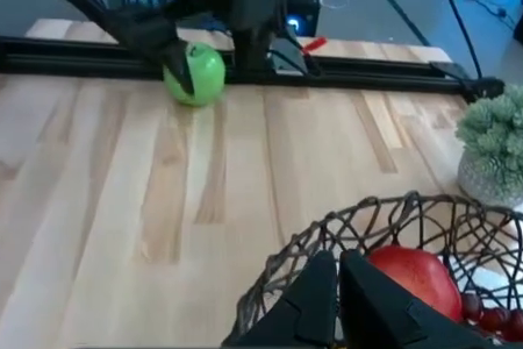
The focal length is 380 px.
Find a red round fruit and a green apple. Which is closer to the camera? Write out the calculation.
Red round fruit: at (412, 266), depth ≈ 25.6 cm
Green apple: at (206, 63), depth ≈ 49.5 cm
Depths: 25.6 < 49.5
Answer: red round fruit
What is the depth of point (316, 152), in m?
0.497
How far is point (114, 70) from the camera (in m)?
0.549
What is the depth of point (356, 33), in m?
2.841
